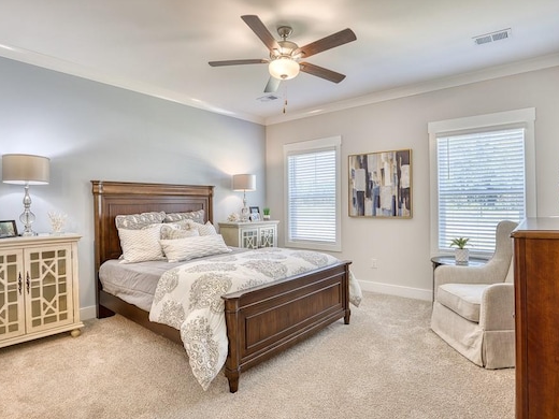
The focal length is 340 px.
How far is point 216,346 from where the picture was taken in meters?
2.21

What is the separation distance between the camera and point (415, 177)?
14.2 ft

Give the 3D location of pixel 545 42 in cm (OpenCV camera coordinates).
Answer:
(248, -156, 313)

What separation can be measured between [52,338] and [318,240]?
11.8 ft

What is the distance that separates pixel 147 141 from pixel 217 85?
1.14 meters

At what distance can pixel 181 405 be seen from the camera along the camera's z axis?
6.98 ft

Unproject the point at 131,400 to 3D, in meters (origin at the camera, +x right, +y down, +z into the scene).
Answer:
(-0.96, 1.24, 2.19)

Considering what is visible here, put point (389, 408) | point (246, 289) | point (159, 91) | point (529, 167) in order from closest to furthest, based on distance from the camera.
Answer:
point (389, 408)
point (246, 289)
point (529, 167)
point (159, 91)

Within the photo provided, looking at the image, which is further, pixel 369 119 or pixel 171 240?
pixel 369 119

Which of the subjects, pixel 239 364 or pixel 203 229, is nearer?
pixel 239 364

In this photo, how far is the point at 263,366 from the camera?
2601mm

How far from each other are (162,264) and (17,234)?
1331 millimetres

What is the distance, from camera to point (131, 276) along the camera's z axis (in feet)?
10.4

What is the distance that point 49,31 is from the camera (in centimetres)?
287

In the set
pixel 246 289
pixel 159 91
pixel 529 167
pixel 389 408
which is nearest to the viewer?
pixel 389 408

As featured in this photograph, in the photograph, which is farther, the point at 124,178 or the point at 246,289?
the point at 124,178

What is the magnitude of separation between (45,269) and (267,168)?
12.1 feet

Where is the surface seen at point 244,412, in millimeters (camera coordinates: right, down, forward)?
(-214, 1235, 2050)

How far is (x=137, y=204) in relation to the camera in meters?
4.11

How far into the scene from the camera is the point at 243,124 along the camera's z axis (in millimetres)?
5547

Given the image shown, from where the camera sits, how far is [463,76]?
3.91 meters

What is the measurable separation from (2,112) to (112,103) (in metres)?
1.07

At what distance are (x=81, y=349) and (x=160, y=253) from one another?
3.61ft
